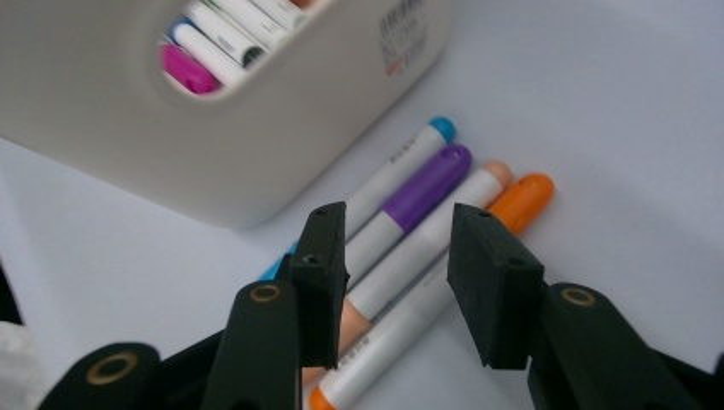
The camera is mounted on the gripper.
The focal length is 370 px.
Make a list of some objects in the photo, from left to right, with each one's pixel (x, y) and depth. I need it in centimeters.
- white plastic container: [82, 86]; 8.4 cm
- magenta marker: [176, 62]; 21.8 cm
- white marker: [219, 31]; 22.0 cm
- white marker: [226, 70]; 21.0 cm
- white marker: [403, 163]; 17.1 cm
- purple marker: [410, 204]; 16.4 cm
- white marker: [429, 240]; 15.7 cm
- orange marker: [431, 296]; 14.9 cm

